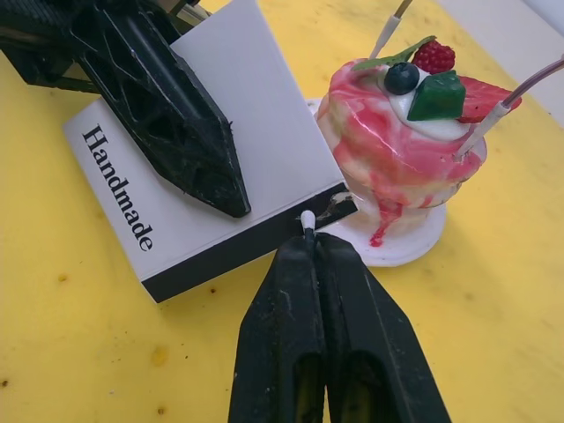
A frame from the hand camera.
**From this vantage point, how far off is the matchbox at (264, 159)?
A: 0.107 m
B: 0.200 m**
A

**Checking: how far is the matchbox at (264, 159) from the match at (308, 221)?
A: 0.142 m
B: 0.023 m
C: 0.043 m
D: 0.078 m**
B

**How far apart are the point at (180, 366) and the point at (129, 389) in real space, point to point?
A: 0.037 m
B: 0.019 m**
B

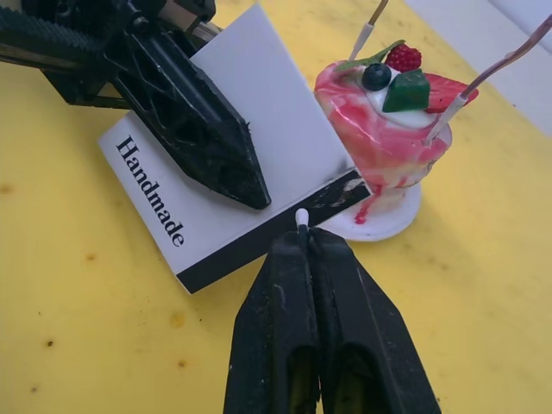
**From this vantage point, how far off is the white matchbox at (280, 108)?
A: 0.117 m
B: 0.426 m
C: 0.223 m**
A

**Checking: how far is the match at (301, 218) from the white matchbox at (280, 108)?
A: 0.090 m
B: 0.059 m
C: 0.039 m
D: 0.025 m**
C

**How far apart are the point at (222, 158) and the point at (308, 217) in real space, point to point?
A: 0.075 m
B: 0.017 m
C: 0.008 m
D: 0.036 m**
D

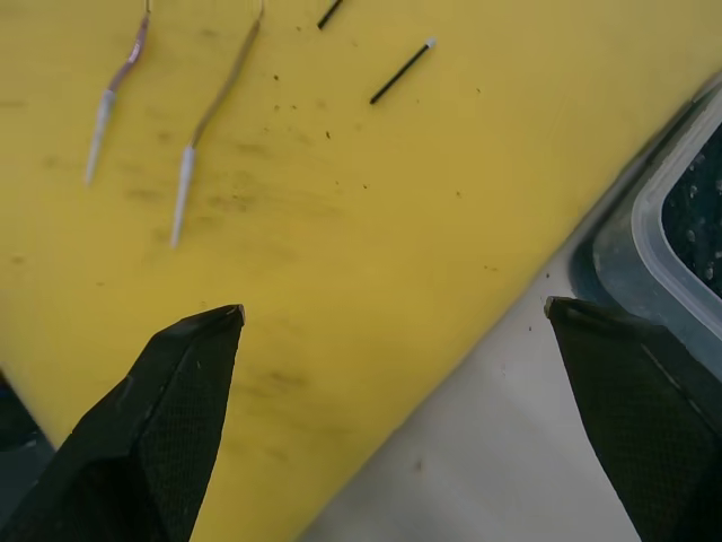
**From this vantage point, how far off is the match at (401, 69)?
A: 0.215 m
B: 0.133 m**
A

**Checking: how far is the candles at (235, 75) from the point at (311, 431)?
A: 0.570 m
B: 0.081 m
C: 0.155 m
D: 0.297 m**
C

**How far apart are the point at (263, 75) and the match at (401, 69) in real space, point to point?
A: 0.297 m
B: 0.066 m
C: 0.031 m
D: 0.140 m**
B

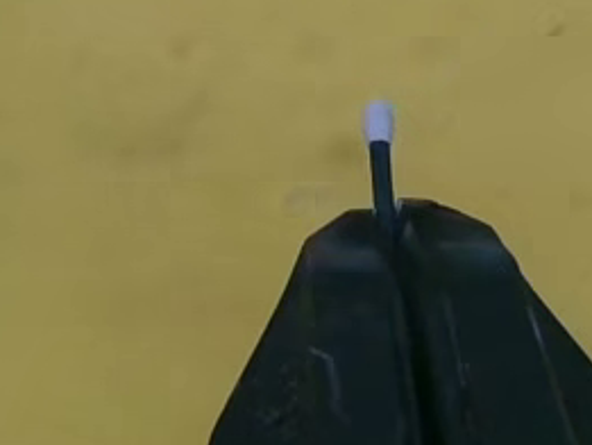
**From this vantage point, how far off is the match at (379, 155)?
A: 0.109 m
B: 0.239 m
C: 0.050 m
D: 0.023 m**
A

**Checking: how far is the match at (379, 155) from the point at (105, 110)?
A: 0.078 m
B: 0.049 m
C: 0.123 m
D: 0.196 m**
B

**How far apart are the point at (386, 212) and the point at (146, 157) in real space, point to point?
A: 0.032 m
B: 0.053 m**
B

